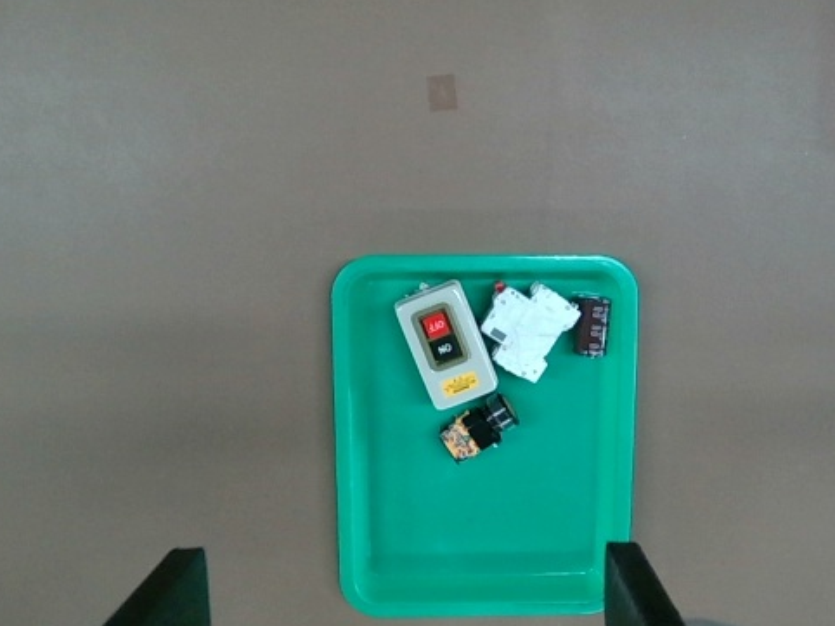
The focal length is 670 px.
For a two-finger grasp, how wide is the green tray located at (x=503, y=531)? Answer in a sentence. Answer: That'd be about 0.267 m.
